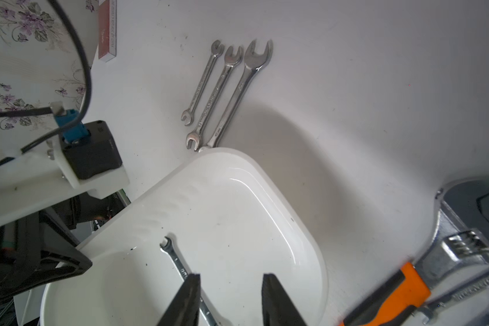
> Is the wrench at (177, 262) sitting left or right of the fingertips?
Left
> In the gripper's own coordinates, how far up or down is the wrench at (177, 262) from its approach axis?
Down by 12.9 cm
